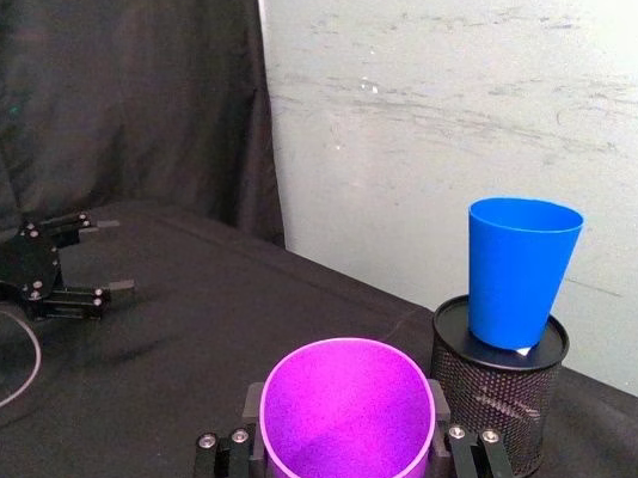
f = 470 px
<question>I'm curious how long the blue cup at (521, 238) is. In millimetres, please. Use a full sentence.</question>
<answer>The longest visible dimension of the blue cup at (521, 238) is 93 mm.</answer>
